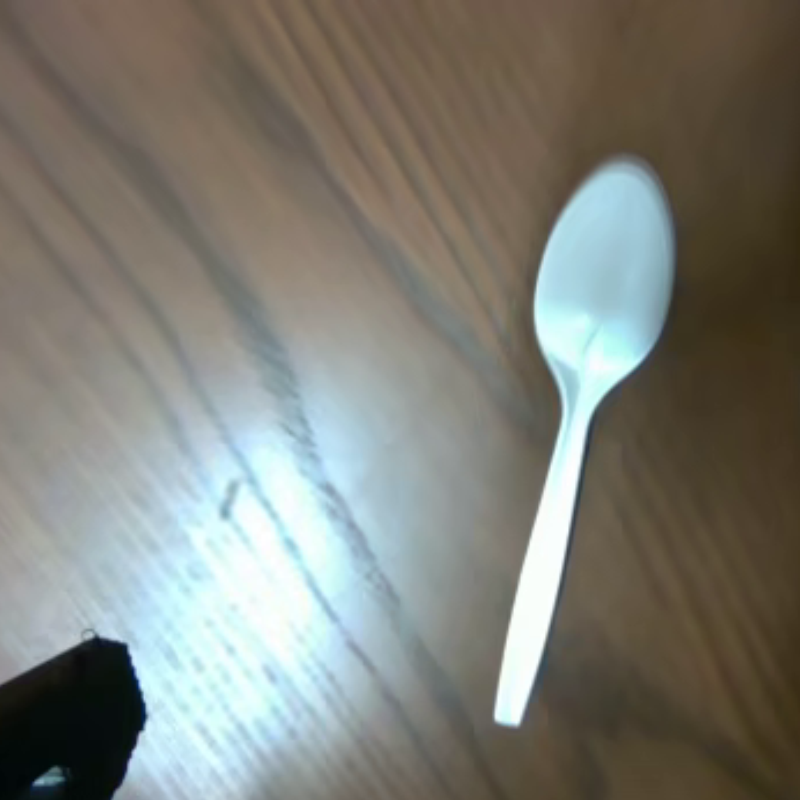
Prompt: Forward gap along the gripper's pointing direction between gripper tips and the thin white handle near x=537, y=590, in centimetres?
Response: ~11.1 centimetres

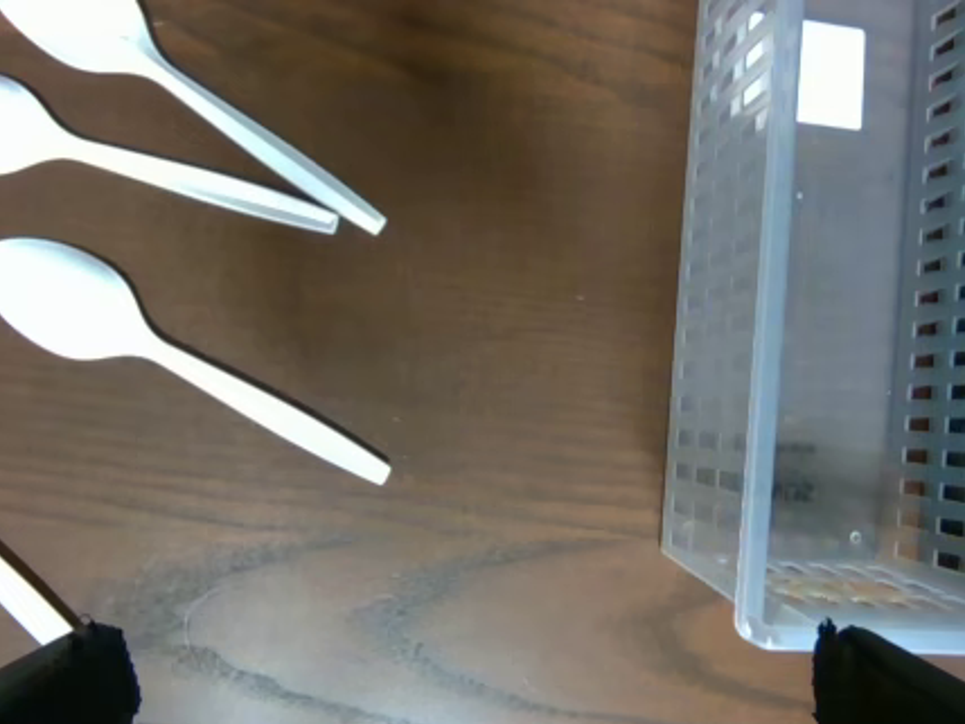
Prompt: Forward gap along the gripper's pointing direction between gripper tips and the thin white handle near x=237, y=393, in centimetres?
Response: ~18.1 centimetres

